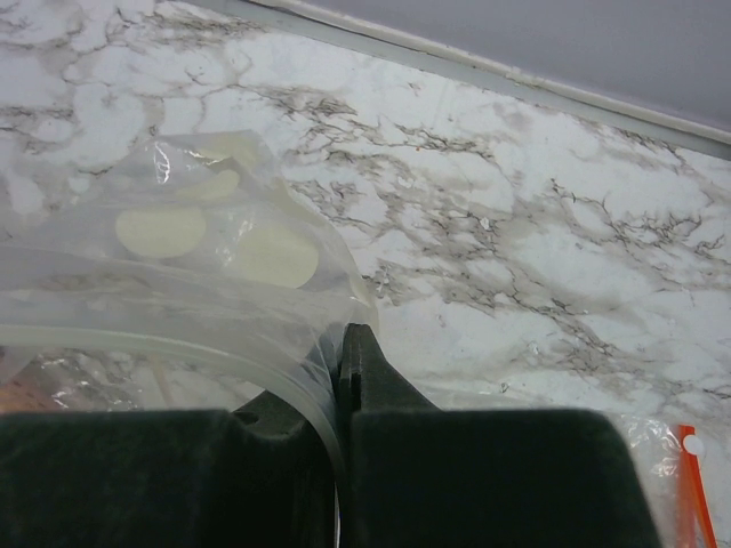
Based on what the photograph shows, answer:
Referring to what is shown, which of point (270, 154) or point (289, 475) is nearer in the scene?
point (289, 475)

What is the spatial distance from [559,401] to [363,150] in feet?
0.965

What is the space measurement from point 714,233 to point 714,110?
0.128m

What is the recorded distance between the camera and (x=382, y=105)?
1.500 feet

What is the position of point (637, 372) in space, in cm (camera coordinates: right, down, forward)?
(24.0, 8.6, 39.6)

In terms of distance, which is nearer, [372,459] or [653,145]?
[372,459]

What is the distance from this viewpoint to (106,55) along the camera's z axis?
1.534 ft

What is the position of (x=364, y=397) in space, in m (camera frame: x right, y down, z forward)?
(-0.001, 0.023, 0.085)

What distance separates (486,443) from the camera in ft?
0.108

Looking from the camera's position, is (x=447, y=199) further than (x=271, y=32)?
No

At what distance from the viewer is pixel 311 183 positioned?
435 millimetres

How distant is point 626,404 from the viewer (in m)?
0.389

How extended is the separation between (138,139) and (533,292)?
411mm

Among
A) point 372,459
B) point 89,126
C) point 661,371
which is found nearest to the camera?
point 372,459

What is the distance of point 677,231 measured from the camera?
429mm

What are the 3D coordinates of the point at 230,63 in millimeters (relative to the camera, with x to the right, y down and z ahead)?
(-144, -223, 467)

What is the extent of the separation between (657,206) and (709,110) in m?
0.118

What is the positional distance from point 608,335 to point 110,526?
1.454 feet

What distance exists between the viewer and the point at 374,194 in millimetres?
433

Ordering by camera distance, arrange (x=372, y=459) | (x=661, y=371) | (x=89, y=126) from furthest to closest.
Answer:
1. (x=89, y=126)
2. (x=661, y=371)
3. (x=372, y=459)

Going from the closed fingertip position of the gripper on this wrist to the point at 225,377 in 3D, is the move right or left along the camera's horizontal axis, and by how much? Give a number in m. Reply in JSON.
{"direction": "left", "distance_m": 0.117}

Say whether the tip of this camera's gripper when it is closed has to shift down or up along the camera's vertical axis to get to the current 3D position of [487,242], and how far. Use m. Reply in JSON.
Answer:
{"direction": "up", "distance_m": 0.050}

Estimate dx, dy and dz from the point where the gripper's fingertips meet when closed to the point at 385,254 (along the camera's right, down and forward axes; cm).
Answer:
(2.3, -3.9, 27.0)

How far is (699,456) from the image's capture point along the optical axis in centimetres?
37.9

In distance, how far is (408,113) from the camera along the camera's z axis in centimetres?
45.6

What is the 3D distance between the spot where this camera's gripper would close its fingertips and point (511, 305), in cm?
29.4

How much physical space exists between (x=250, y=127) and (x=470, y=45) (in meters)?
0.246
